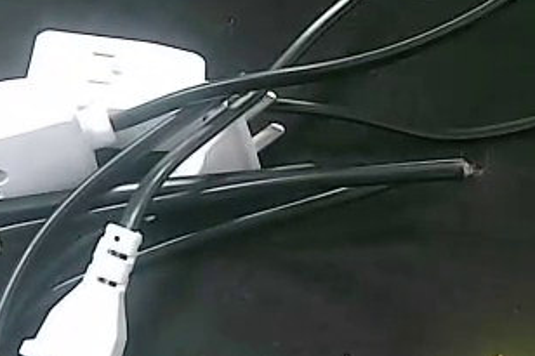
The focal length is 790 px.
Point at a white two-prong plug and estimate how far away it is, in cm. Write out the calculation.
Location: (82, 336)
Endpoints: (53, 306), (122, 355)
Apparent size = sqrt((122 - 53)^2 + (355 - 306)^2) = 85 px
Real size ≈ 2.1 cm
Depth = focal length * real size / apparent size = 790 * 2.1 / 85 = 19.5 cm
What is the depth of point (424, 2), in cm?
30.7
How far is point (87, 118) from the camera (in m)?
0.213
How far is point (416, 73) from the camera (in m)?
0.284
